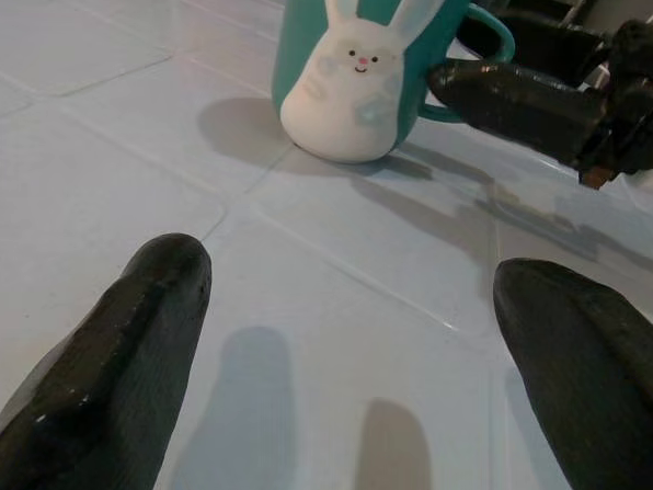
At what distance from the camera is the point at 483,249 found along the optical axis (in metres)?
0.200

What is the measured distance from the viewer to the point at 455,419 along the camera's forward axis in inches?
5.06

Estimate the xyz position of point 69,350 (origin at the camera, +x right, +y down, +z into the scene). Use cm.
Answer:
(-3.5, 1.5, 6.1)

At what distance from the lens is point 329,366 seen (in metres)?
0.131

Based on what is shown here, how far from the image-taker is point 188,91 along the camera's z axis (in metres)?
0.248

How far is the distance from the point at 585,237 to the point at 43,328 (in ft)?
0.811

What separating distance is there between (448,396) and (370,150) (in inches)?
5.05

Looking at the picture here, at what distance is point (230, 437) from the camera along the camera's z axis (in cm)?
10.8

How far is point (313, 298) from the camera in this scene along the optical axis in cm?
15.1

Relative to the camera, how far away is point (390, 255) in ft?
0.589

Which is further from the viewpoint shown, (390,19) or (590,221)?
(590,221)

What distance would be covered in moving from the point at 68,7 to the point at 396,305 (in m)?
0.311

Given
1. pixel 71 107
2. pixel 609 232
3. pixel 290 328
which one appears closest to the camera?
pixel 290 328

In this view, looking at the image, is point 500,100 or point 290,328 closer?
point 290,328

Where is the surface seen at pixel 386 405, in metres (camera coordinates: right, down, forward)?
(0.017, 0.045, 0.126)

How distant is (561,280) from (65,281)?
12.9 centimetres

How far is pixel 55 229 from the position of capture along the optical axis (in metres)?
0.144

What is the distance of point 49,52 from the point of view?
0.243 m

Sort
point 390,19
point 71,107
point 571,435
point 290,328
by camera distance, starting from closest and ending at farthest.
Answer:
1. point 571,435
2. point 290,328
3. point 390,19
4. point 71,107

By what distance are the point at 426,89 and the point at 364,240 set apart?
8.4 cm

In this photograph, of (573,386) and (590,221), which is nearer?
(573,386)

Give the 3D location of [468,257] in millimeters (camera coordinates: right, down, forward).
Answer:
(61, 5, 192)

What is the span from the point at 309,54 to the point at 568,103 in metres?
0.109
